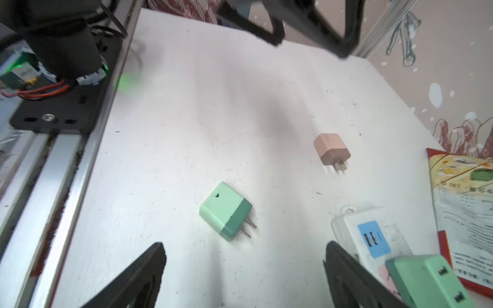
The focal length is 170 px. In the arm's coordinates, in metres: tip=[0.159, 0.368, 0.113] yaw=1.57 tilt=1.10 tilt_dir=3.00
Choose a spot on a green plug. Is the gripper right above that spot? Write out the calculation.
Green plug: at (225, 210)
Going straight down, the gripper lands at: (217, 265)
Gap right in the image ≈ 0.001 m
Gap up in the image ≈ 0.044 m
Image right, in the arm's axes = (cos(yaw), sin(yaw)) = (cos(1.57), sin(1.57)) = (0.001, 1.000)
Image up, in the arm's axes = (-sin(yaw), cos(yaw)) = (-1.000, 0.001)
Move = gap right × image right + gap up × image up = 0.001 × (0.001, 1.000) + 0.044 × (-1.000, 0.001) = (-0.044, 0.001) m
Goal = tip + move = (0.159, 0.368) + (-0.044, 0.001) = (0.115, 0.369) m
Distance to move = √((-0.044)² + 0.001²) = 0.044 m
Lined up (within 0.02 m)? 0.044 ≥ 0.02, so no
